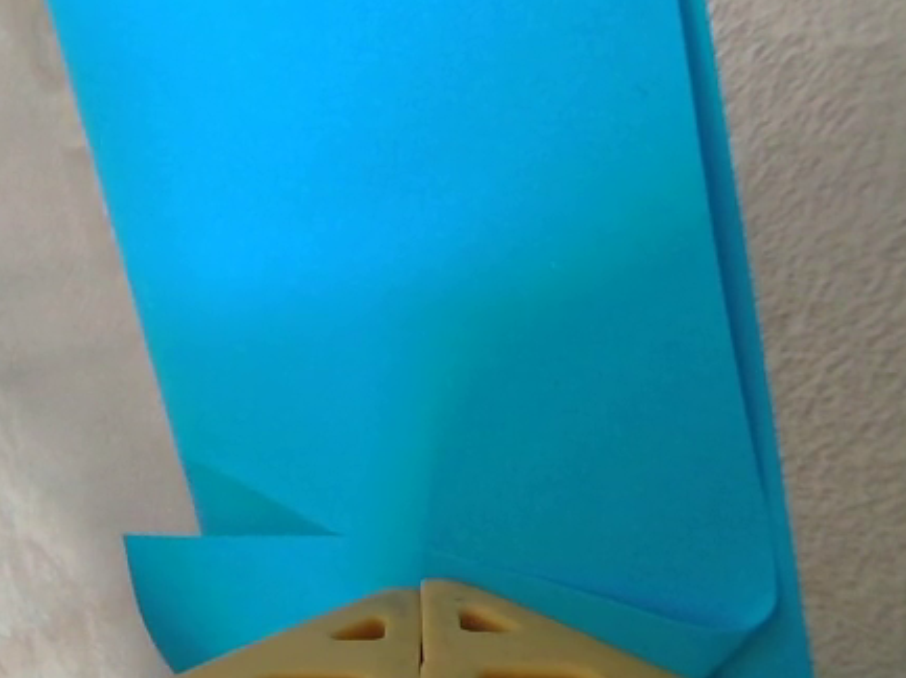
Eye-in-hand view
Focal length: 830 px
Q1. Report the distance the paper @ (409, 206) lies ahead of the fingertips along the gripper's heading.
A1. approx. 0.009m

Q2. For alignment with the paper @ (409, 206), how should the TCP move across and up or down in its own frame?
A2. left by 0.002m, up by 0.046m

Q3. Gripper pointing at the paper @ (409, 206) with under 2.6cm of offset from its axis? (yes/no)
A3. no

